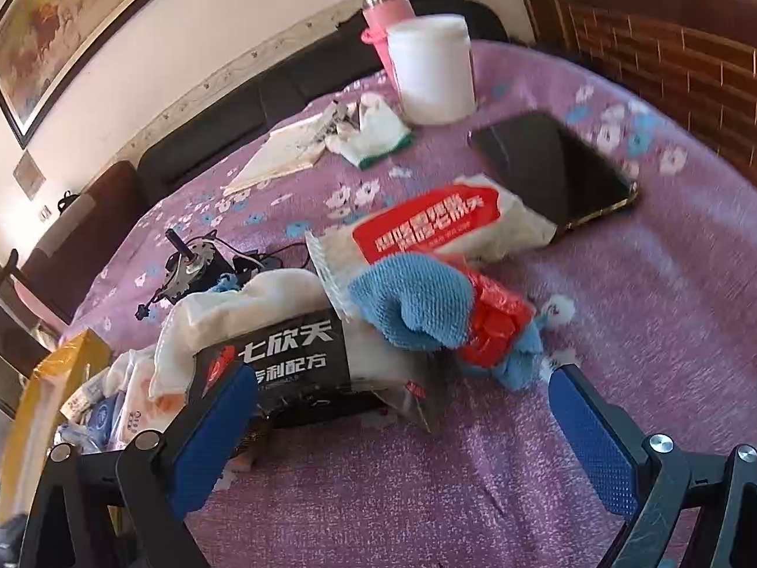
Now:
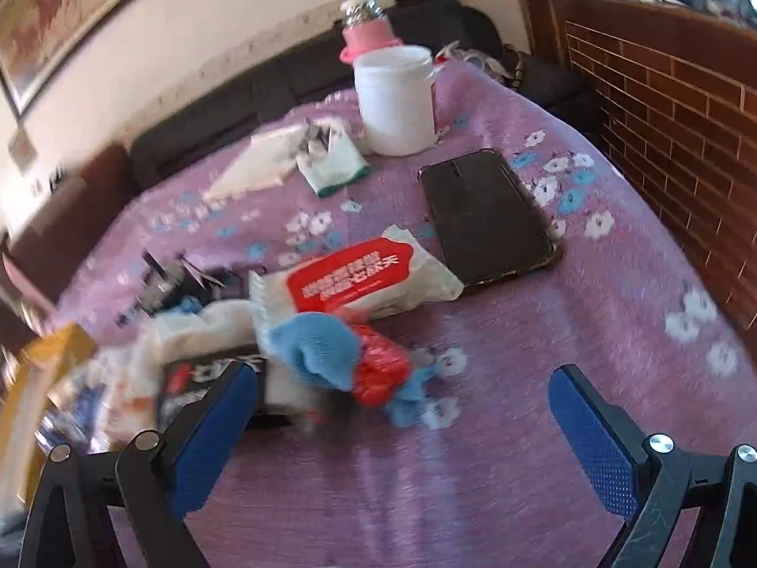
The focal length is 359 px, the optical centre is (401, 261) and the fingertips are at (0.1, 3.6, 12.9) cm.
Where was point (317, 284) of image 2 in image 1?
[393, 234]
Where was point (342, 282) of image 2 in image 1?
[422, 229]
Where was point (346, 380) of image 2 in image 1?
[457, 332]
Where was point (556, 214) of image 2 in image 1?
[625, 157]
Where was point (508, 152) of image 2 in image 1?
[557, 109]
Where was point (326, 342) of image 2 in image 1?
[427, 286]
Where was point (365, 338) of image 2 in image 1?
[475, 279]
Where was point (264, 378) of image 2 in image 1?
[342, 346]
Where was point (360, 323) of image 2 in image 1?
[460, 265]
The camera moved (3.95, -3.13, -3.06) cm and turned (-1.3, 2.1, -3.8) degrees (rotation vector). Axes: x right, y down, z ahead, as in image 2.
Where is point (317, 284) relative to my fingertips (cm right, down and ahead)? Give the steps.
Same point in image 1: (393, 234)
Lens distortion: small
With the camera's turn undone = (393, 234) rotated by (1.3, -2.1, 3.8) degrees = (382, 225)
Parallax in x = 382 − 317 = 65 px
Pixels from centre = 382 − 401 = -19 px
Depth = (focal length × move right − pixels from centre × move ahead) / parallax = (359 × 3.95 − (-19) × (-3.06)) / 65 = (1418.05 − 58.14) / 65 = 1359.91 / 65 = 20.9 cm
Right of the camera = (x − centre x) × depth / focal length = (317 − 401) × 20.9 / 359 = -4.9 cm
Down from the camera = (y − centre y) × depth / focal length = (284 − 261) × 20.9 / 359 = 1.3 cm
Offset = (right, down, depth) − fingertips = (-4.9, 1.3, 20.9) − (0.1, 3.6, 12.9) = (-5.0, -2.3, 8.0) cm
Between the fingers? no
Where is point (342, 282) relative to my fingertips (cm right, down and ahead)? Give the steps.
Same point in image 1: (422, 229)
Lens distortion: small
With the camera's turn undone = (422, 229) rotated by (1.3, -2.1, 3.8) degrees = (411, 222)
Parallax in x = 411 − 342 = 69 px
Pixels from centre = 411 − 401 = 10 px
Depth = (focal length × move right − pixels from centre × move ahead) / parallax = (359 × 3.95 − 10 × (-3.06)) / 69 = (1418.05 − (-30.6)) / 69 = 1448.65 / 69 = 21.0 cm
Right of the camera = (x − centre x) × depth / focal length = (342 − 401) × 21.0 / 359 = -3.5 cm
Down from the camera = (y − centre y) × depth / focal length = (282 − 261) × 21.0 / 359 = 1.2 cm
Offset = (right, down, depth) − fingertips = (-3.5, 1.2, 21.0) − (0.1, 3.6, 12.9) = (-3.6, -2.4, 8.1) cm
Between the fingers? no
